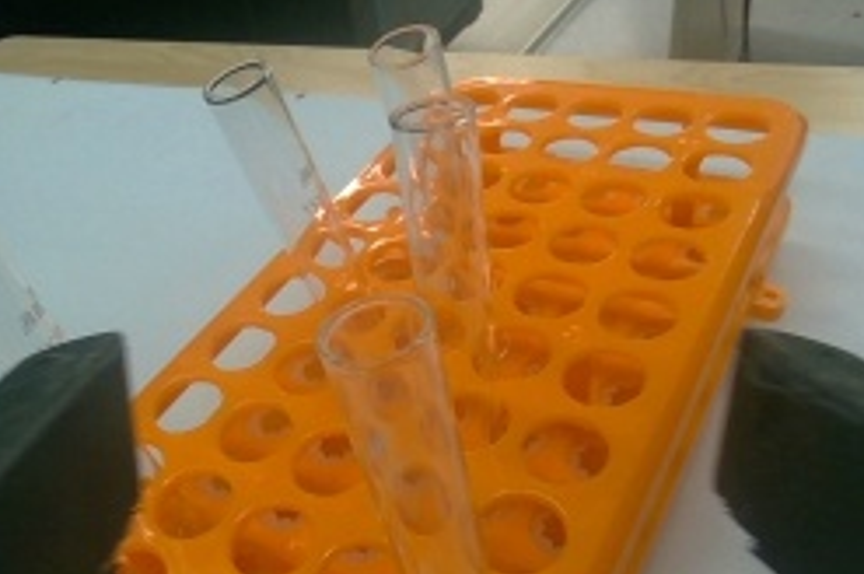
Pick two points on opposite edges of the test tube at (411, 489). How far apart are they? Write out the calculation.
Actual span ≈ 1.3 cm
Endpoints: (375, 499), (463, 476)
Span in pixels = √((463 − 375)² + (499 − 476)²) = 91 px
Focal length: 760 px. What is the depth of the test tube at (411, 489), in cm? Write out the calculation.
Distance = focal length × actual span ÷ span in pixels = 760 × 1.3 ÷ 91 = 10.9 cm
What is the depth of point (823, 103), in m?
0.353
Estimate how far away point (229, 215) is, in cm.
34.5
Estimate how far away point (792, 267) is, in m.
0.255
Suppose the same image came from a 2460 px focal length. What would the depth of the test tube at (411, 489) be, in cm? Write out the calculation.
Distance = focal length × actual span ÷ span in pixels = 2460 × 1.3 ÷ 91 = 35.1 cm
